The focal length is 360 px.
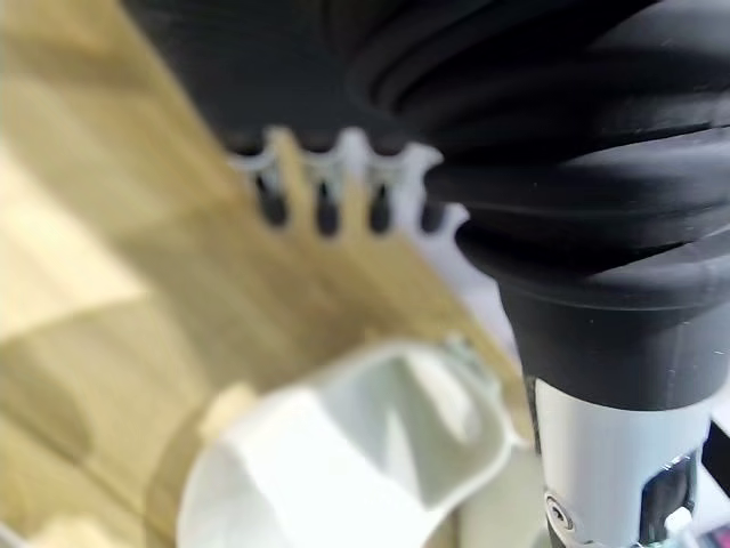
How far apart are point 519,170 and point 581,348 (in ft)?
0.156

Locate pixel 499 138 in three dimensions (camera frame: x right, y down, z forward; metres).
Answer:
(0.023, -0.028, 0.065)

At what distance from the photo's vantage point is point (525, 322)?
9.1 centimetres

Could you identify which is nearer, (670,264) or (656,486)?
(670,264)

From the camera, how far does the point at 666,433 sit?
0.091 metres

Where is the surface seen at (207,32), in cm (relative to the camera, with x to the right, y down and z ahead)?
(-3.2, -5.1, 7.0)

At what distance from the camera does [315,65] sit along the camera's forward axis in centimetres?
7.3

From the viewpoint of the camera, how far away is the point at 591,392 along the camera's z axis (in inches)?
3.58

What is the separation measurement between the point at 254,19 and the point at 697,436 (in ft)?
0.467

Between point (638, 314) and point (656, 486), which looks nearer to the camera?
point (638, 314)

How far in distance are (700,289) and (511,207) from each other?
0.036 m

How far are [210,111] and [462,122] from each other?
2.64 inches

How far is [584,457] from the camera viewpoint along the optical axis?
10.3cm

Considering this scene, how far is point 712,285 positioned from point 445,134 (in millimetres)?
56

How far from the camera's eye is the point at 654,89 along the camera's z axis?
0.173 ft

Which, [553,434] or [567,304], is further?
[553,434]

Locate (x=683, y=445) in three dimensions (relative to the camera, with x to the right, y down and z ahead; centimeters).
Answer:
(8.2, 4.0, 9.4)

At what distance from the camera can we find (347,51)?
0.066 meters

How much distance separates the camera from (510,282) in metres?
0.079

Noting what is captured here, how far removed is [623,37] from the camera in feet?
0.160

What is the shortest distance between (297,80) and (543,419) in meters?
0.112
